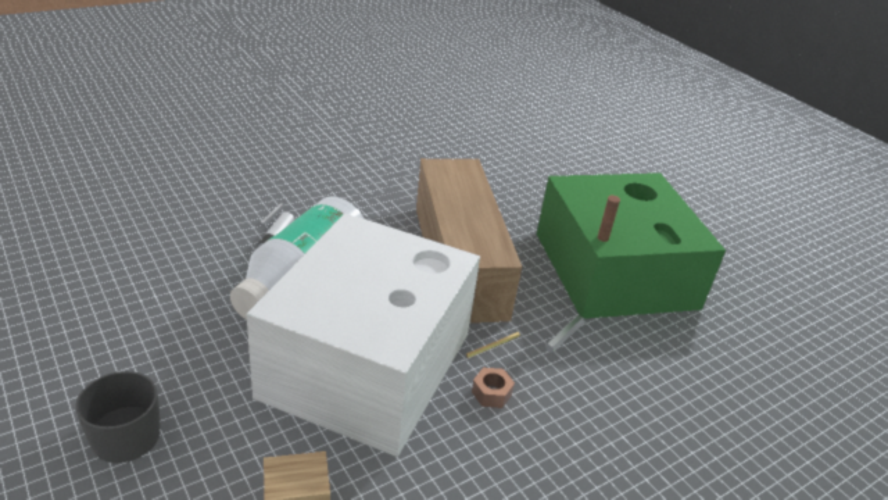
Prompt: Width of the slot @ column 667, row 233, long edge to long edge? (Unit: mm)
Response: 16 mm.

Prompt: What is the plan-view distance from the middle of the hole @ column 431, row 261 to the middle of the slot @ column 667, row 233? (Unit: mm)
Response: 213 mm.

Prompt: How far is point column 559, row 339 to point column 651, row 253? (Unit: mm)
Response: 100 mm.

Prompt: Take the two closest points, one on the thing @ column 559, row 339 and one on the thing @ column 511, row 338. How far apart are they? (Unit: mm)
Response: 22 mm.

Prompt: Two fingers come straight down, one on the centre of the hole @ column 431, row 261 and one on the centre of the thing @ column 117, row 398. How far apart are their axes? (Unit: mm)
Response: 218 mm.

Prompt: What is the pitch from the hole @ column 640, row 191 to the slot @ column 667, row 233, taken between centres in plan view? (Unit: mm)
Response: 64 mm.

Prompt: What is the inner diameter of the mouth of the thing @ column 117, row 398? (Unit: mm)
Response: 44 mm.

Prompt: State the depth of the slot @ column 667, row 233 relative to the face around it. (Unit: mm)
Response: 7 mm.

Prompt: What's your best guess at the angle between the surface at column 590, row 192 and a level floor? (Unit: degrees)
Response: 0 deg.

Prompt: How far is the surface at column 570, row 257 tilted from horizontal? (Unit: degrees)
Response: 90 deg.

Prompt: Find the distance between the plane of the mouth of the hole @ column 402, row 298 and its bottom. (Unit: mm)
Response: 10 mm.

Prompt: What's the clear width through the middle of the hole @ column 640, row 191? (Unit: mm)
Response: 30 mm.

